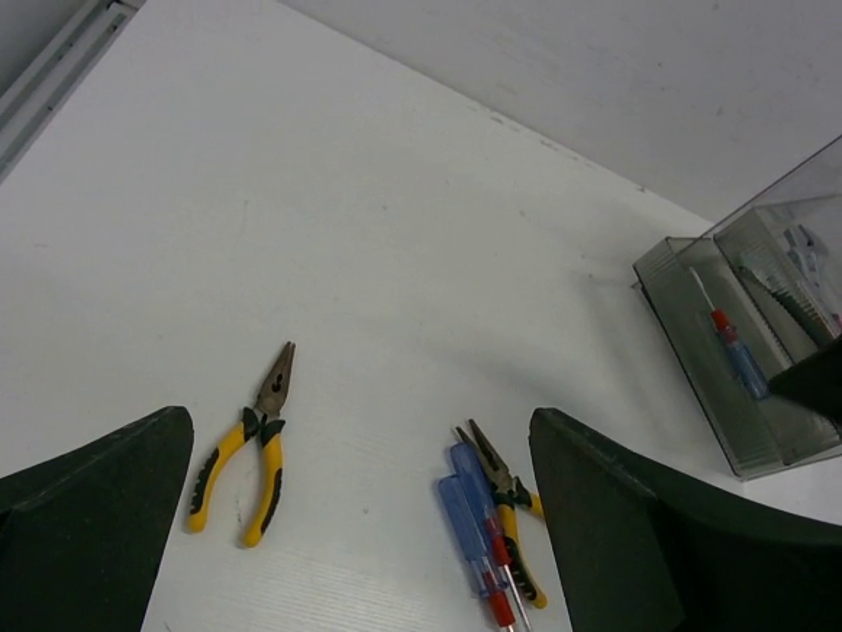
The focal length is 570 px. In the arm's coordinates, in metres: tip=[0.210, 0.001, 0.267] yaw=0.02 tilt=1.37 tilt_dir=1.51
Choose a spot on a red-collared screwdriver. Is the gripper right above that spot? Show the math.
Red-collared screwdriver: pixel (463, 525)
Where the gripper would land: (232, 556)
Gap right in the image ≈ 0.176 m
Gap up in the image ≈ 0.029 m
Image right, in the arm's axes = (cos(yaw), sin(yaw)) = (cos(0.02), sin(0.02)) = (1.000, 0.020)
Image up, in the arm's axes = (-sin(yaw), cos(yaw)) = (-0.020, 1.000)
Move = gap right × image right + gap up × image up = 0.176 × (1.000, 0.020) + 0.029 × (-0.020, 1.000) = (0.175, 0.033) m
Target = tip + move = (0.210, 0.001) + (0.175, 0.033) = (0.385, 0.034) m
Length of the move = √(0.175² + 0.033²) = 0.178 m
Lined up (within 0.02 m)? 0.178 ≥ 0.02, so no
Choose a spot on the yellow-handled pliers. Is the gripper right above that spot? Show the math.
Yellow-handled pliers: pixel (260, 421)
Where the gripper would land: (232, 556)
Gap right in the image ≈ 0.009 m
Gap up in the image ≈ 0.097 m
Image right, in the arm's axes = (cos(yaw), sin(yaw)) = (cos(0.02), sin(0.02)) = (1.000, 0.020)
Image up, in the arm's axes = (-sin(yaw), cos(yaw)) = (-0.020, 1.000)
Move = gap right × image right + gap up × image up = 0.009 × (1.000, 0.020) + 0.097 × (-0.020, 1.000) = (0.007, 0.097) m
Target = tip + move = (0.210, 0.001) + (0.007, 0.097) = (0.217, 0.098) m
Length of the move = √(0.007² + 0.097²) = 0.097 m
Lined up (within 0.02 m)? 0.097 ≥ 0.02, so no
